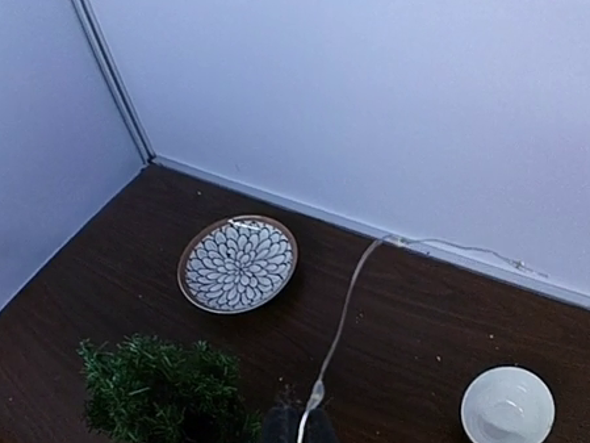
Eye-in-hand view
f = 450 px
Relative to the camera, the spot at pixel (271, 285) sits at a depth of 71.6 centimeters.
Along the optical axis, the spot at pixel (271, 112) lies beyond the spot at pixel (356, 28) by 20.2 centimeters.
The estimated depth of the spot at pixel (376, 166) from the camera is 69.1 centimeters.
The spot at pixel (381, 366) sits 60.1 centimeters from the camera.
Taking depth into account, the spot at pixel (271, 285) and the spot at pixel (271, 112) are 28.9 centimeters apart.
